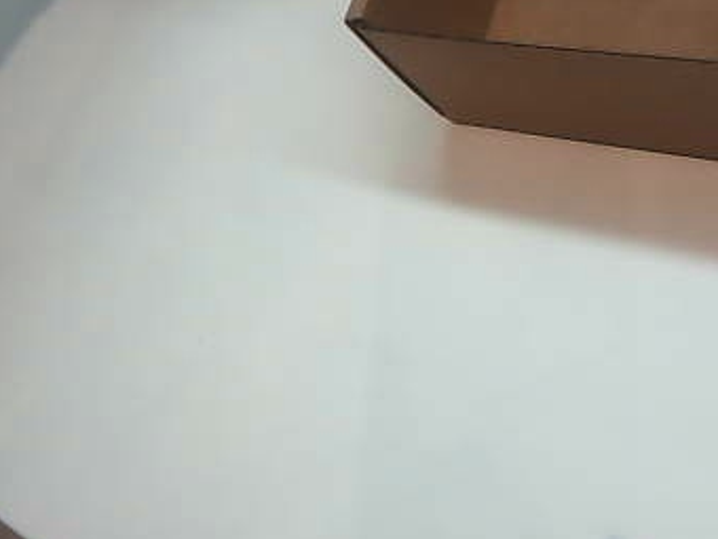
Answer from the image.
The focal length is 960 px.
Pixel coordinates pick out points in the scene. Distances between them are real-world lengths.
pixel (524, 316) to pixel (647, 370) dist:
45 mm.
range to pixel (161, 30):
451 mm.
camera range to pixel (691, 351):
263 mm.
